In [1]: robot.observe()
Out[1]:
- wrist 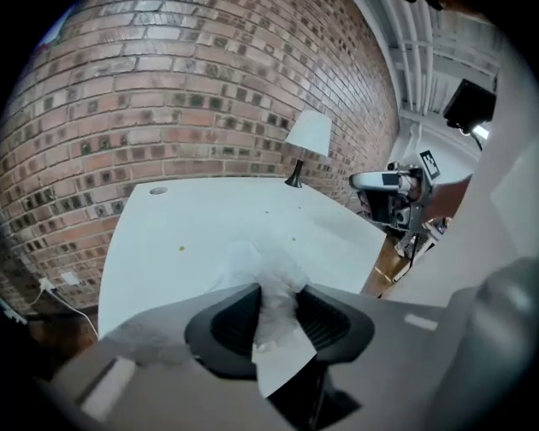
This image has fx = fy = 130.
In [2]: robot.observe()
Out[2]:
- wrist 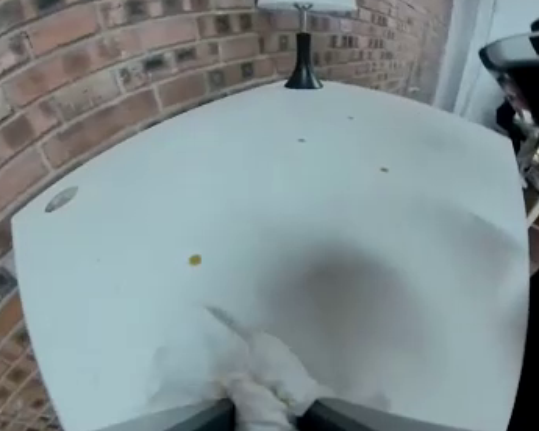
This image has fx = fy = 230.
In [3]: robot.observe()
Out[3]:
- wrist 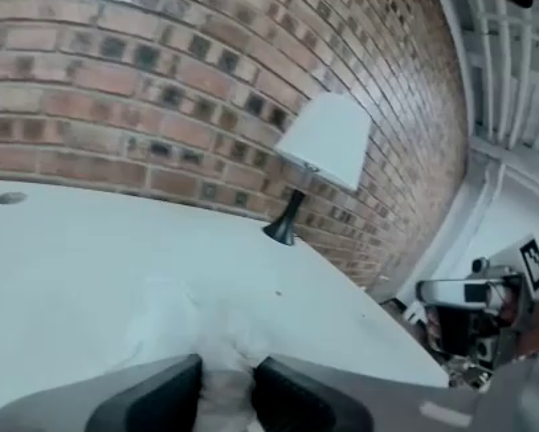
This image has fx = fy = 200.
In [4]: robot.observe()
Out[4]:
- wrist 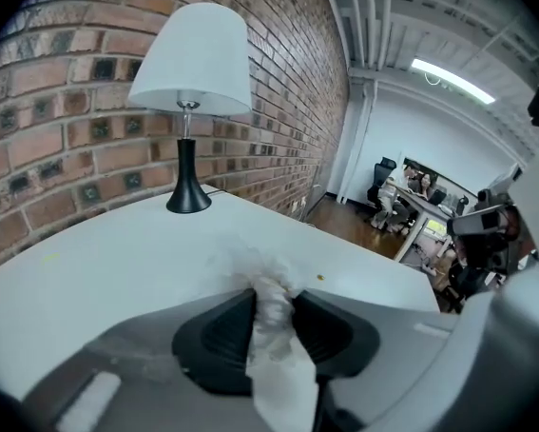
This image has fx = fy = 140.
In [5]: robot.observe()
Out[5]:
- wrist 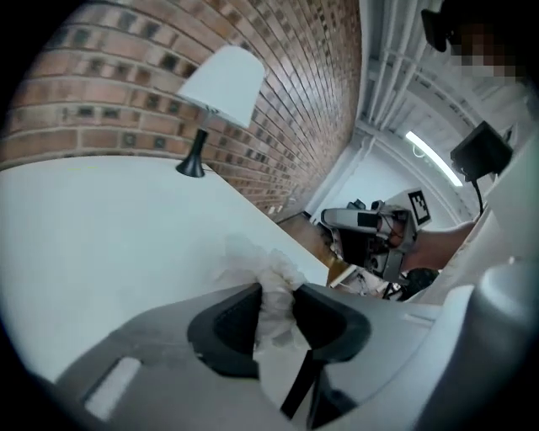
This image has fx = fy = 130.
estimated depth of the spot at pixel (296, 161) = 114.5 centimeters
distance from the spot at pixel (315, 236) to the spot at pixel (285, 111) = 227.4 centimeters
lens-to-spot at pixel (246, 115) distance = 27.1 centimeters
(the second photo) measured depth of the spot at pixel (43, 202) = 29.4 centimeters
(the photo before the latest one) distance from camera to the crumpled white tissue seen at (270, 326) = 8.3 centimeters
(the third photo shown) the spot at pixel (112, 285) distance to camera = 15.3 centimeters
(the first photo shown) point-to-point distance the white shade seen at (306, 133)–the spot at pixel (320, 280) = 54.1 centimeters
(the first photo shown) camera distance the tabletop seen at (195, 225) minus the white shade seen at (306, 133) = -22.5 centimeters
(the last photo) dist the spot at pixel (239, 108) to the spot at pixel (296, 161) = 99.7 centimeters
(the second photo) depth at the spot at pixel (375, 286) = 15.0 centimeters
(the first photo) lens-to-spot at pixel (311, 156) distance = 79.8 centimeters
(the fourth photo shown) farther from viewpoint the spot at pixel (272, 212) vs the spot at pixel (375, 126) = the spot at pixel (375, 126)
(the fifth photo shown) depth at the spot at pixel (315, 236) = 250.6 centimeters
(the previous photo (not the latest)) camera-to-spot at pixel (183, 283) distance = 13.5 centimeters
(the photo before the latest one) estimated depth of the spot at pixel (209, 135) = 37.8 centimeters
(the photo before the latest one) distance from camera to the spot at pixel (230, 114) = 27.3 centimeters
